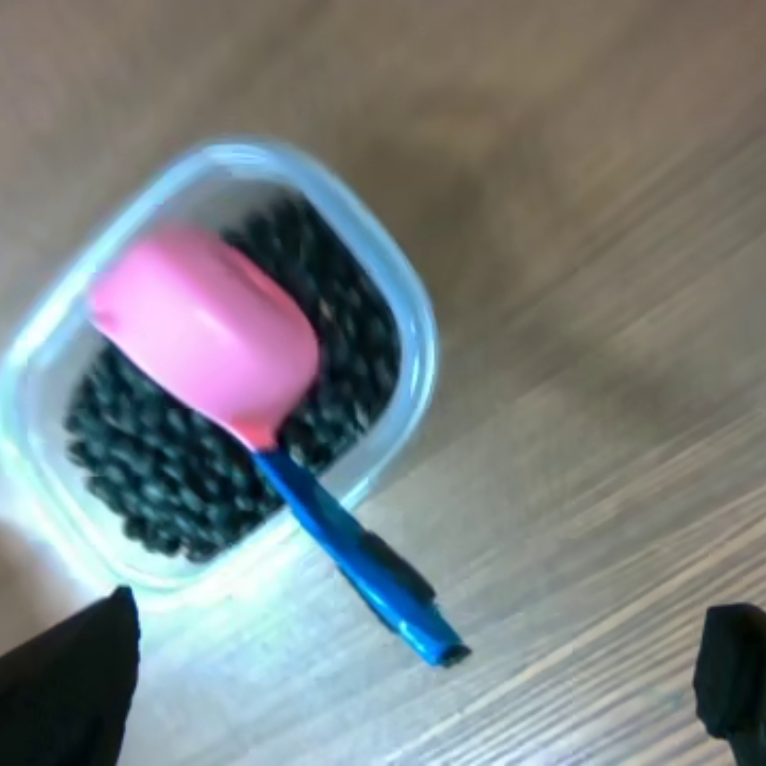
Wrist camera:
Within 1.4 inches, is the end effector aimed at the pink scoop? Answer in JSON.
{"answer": false}
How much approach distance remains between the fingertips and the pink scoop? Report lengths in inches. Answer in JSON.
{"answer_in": 4.6}
